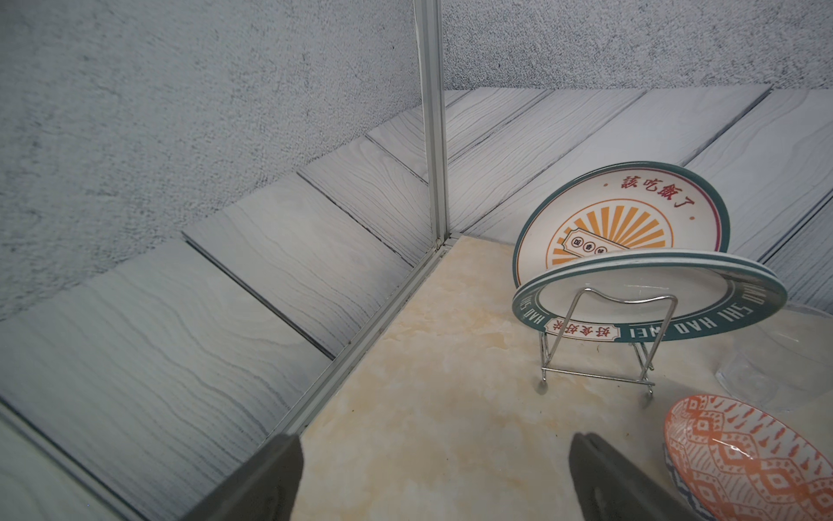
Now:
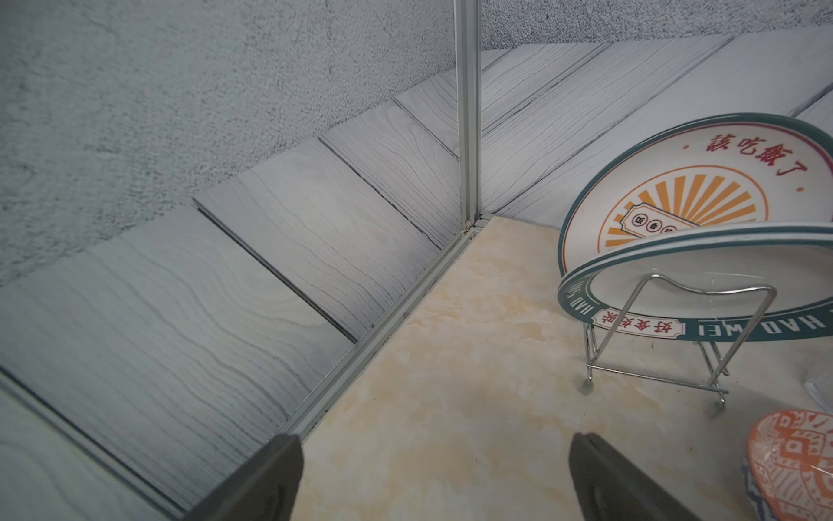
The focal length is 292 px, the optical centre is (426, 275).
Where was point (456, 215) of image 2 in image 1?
[427, 235]
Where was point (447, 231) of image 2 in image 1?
[419, 250]
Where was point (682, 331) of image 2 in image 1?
[618, 334]
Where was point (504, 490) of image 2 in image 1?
[472, 484]
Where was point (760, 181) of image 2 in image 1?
[664, 211]
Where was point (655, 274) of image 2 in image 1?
[587, 288]
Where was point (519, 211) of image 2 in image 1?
[485, 230]
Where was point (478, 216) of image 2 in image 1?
[447, 235]
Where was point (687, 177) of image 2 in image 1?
[610, 207]
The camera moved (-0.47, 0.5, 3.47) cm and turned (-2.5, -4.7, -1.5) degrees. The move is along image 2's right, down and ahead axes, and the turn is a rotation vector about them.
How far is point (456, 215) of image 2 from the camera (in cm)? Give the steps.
Same point in image 1: (427, 235)
Lens distortion: small
With the camera's turn undone = (427, 235) rotated by (2.5, 4.7, 1.5) degrees = (452, 222)
Shift in y = 222 - 215 = 7 px, too small to triangulate
Depth ~ 56.6 cm
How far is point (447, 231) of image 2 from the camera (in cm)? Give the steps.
Same point in image 1: (419, 250)
Lens distortion: small
With the camera's turn undone = (419, 250) rotated by (2.5, 4.7, 1.5) degrees = (444, 237)
Shift in y = 237 - 231 = 6 px, too small to triangulate
Depth ~ 55.1 cm
